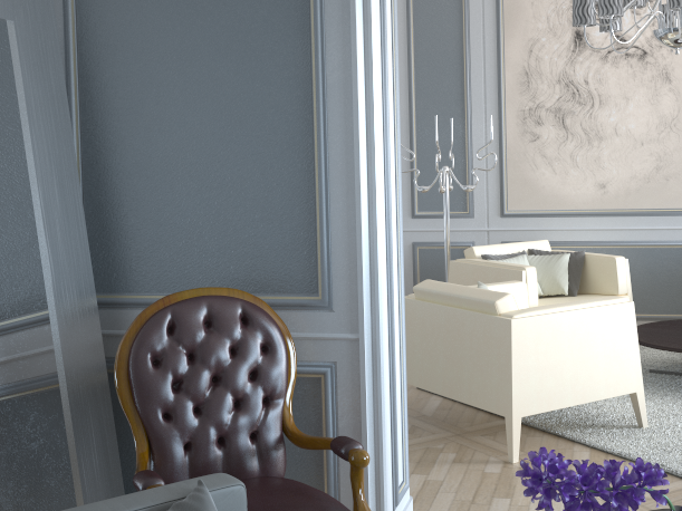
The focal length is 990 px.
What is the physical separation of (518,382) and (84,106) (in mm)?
1888

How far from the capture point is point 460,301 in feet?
13.3

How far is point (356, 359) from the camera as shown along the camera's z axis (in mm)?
2894

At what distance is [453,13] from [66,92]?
3.85 m

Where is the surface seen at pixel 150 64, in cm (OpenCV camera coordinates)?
(-57, -57, 297)

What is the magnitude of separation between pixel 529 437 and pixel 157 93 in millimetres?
2131

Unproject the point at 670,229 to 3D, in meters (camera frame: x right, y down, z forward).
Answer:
(2.06, -0.16, 6.08)

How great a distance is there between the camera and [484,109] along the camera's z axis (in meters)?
6.31

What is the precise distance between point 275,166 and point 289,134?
0.34ft

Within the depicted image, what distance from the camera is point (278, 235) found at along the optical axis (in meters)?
2.92

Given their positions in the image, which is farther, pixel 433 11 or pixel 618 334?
pixel 433 11

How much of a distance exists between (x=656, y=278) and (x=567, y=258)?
80cm

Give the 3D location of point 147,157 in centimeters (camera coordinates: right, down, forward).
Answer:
(-58, -29, 300)

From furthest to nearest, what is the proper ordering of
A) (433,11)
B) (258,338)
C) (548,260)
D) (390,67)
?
(433,11)
(548,260)
(390,67)
(258,338)

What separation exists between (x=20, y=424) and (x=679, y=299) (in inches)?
180

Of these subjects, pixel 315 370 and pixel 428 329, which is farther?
pixel 428 329

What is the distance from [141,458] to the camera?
8.55 feet

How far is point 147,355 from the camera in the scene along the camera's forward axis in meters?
2.66

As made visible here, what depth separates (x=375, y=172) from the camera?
2.83 meters

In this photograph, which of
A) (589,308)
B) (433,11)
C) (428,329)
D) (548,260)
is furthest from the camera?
(433,11)

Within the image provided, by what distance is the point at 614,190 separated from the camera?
6.15 metres

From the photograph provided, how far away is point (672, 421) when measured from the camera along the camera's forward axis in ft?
13.8

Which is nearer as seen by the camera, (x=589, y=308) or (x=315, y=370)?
(x=315, y=370)
